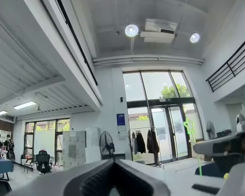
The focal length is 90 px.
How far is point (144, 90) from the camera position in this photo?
4.171 meters

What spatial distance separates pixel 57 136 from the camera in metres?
3.154

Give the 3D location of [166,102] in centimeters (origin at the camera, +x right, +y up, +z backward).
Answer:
(202.3, -16.2, -385.5)

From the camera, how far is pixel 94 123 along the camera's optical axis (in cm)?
318.2

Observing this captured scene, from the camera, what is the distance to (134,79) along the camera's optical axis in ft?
14.739

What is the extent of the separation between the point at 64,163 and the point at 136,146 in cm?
258.0

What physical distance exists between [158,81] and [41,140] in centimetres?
668.2

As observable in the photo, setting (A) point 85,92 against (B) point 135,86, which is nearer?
(A) point 85,92

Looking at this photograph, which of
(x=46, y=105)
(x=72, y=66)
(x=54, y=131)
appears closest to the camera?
(x=72, y=66)

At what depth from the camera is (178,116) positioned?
3644mm

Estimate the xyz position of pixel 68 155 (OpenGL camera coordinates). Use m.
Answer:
(-1.780, -1.836, -2.194)

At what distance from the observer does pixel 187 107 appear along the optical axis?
12.643ft

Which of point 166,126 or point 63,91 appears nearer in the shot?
point 63,91

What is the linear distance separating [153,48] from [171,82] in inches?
85.19

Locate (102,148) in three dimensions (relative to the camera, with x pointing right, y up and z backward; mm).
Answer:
(-555, -1409, -2176)

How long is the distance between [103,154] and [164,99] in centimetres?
341.5

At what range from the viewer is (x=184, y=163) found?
2325 mm

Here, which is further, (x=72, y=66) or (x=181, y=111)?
(x=181, y=111)

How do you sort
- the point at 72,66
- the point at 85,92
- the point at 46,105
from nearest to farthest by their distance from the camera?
the point at 72,66, the point at 85,92, the point at 46,105

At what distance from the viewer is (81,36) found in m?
2.980

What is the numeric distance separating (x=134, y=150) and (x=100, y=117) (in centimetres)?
174.8

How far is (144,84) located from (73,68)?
346.6 cm

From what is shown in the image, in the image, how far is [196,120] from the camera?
354.5 centimetres
